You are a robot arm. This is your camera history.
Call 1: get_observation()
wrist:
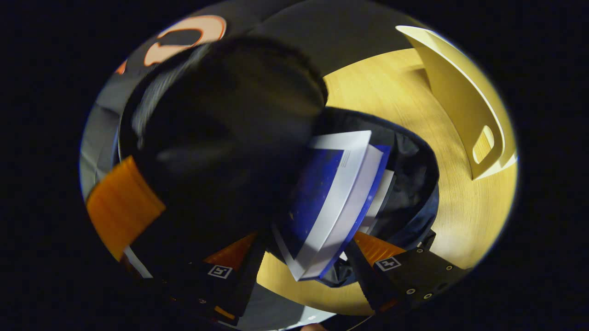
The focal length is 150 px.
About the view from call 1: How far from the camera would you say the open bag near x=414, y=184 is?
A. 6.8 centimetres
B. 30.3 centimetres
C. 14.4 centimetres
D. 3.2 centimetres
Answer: C
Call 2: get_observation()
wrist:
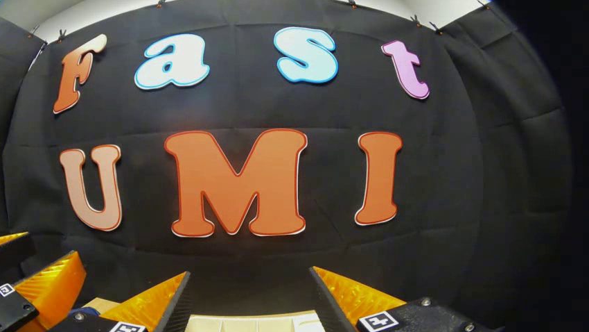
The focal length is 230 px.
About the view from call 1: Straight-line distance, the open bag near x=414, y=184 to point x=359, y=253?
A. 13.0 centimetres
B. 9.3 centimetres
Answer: A
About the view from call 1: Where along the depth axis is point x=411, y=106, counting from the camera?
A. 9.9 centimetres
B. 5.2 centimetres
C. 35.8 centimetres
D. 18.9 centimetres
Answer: D
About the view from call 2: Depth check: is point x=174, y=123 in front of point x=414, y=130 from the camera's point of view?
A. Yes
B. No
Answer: A
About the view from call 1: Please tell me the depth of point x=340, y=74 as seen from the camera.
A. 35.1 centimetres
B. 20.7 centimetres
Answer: A
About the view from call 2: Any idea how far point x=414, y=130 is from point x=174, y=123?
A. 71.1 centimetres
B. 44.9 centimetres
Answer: A
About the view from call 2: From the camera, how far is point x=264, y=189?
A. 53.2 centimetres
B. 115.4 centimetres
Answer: A
